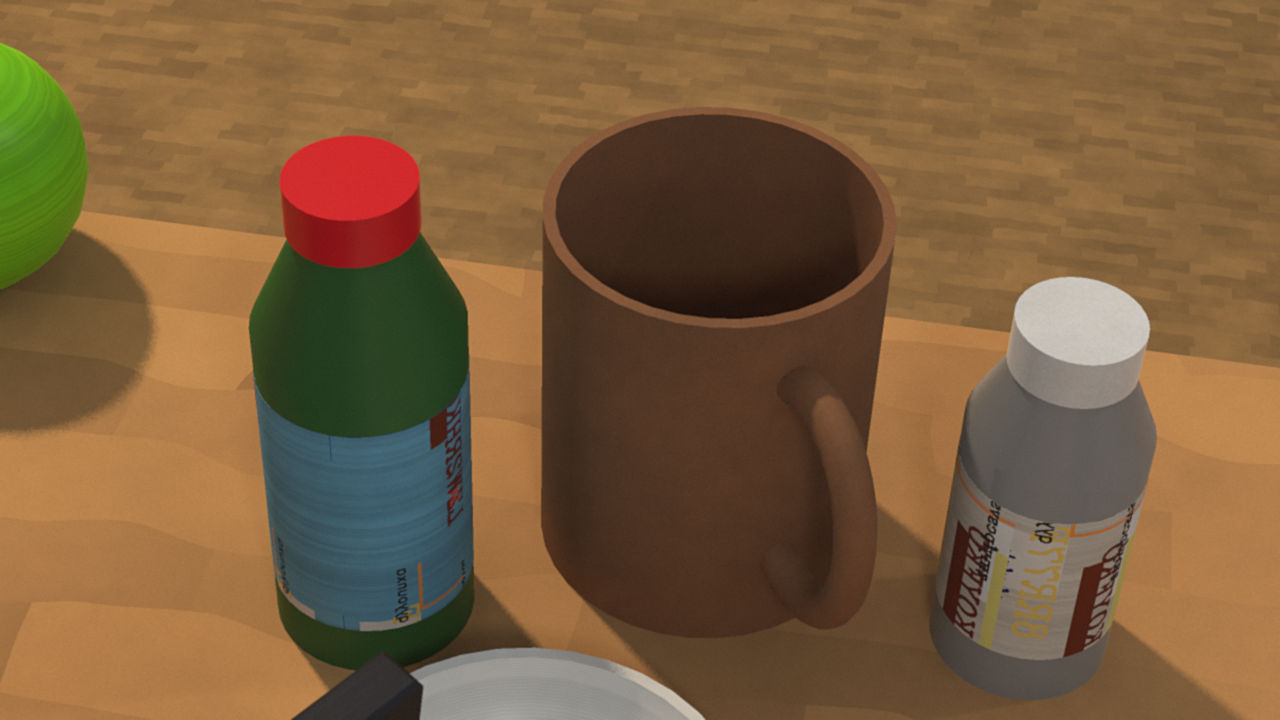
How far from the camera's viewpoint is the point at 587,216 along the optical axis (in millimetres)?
583

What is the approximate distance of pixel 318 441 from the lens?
529mm

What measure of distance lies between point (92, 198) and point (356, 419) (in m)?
1.569

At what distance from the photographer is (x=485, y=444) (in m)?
0.640

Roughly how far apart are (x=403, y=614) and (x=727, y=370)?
0.340ft

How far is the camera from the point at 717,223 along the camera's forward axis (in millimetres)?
604

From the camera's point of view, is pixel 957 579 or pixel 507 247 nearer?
pixel 957 579

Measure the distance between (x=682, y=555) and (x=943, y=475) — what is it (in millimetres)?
98

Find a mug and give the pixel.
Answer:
[711,405]

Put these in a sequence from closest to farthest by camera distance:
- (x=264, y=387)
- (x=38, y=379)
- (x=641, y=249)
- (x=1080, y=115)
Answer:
1. (x=264, y=387)
2. (x=641, y=249)
3. (x=38, y=379)
4. (x=1080, y=115)

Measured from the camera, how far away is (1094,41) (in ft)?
7.404

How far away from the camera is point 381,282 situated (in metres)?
0.511

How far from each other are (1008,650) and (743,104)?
5.323 feet

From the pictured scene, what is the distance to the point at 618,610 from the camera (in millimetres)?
592

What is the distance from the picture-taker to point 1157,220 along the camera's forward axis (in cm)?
205.4

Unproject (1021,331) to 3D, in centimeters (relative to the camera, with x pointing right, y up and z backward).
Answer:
(8.4, 0.6, -52.3)

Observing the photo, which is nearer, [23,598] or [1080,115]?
[23,598]

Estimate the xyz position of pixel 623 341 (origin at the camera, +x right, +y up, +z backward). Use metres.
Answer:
(-0.004, 0.004, -0.533)
